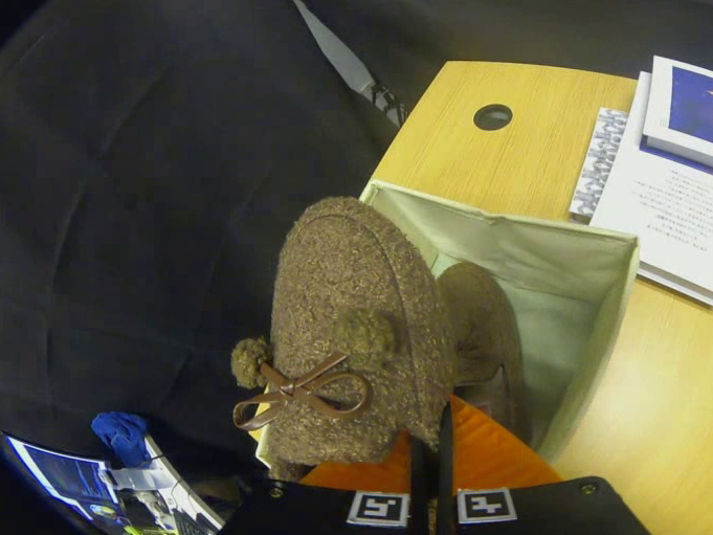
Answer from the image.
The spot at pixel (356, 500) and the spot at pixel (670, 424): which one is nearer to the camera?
The spot at pixel (356, 500)
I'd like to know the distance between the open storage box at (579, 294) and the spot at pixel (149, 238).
Approximately 724 millimeters
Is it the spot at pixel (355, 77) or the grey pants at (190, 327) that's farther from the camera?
No grey pants in view
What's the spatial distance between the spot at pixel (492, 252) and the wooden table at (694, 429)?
Approximately 294 millimeters
